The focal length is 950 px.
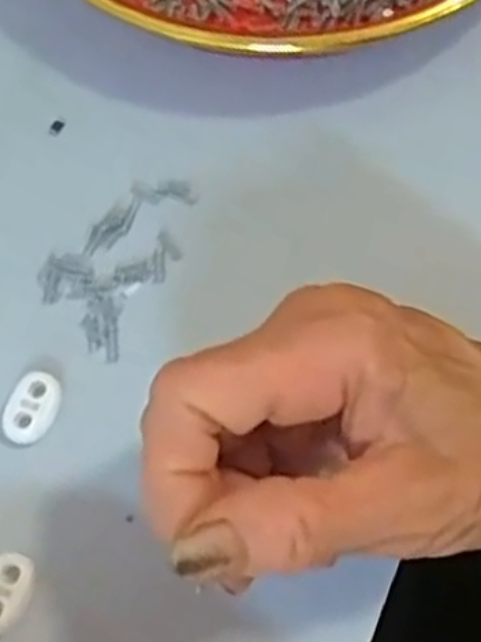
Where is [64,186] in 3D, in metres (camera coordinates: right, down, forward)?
(-0.060, -0.046, 0.323)

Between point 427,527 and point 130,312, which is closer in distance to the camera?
point 427,527

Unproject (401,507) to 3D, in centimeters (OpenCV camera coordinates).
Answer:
(3.7, 4.3, 21.9)

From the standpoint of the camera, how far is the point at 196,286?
0.31m

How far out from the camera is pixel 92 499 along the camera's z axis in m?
0.28

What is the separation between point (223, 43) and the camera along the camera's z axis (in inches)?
12.26

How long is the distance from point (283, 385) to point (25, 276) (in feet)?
0.40

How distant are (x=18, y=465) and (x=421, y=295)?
139 mm

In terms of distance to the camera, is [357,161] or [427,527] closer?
[427,527]

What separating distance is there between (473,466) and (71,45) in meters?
0.21

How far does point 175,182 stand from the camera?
1.058ft

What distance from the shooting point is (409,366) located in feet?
0.74

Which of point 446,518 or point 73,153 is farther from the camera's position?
point 73,153

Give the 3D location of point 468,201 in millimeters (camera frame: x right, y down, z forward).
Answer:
(153, -80, 635)

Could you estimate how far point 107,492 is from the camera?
284 millimetres

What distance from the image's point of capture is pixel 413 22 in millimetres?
312

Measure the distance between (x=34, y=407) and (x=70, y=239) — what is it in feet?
0.19

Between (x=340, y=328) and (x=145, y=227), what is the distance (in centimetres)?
11.3

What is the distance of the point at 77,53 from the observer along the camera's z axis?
1.131 feet

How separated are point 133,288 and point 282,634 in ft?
0.38

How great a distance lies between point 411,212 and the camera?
31.6 cm
